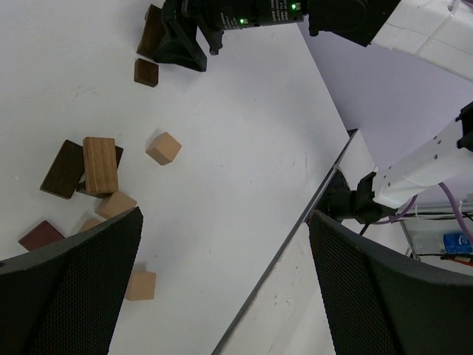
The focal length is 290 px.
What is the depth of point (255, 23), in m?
0.317
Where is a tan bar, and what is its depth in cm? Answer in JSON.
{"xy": [100, 164], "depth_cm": 30.7}
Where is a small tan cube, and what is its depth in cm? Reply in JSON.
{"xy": [114, 203], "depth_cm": 32.6}
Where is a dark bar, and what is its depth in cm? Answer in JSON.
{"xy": [62, 168], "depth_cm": 30.8}
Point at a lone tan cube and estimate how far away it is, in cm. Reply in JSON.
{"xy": [163, 148], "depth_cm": 37.6}
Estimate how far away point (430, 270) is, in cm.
7.4
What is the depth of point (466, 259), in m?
0.959
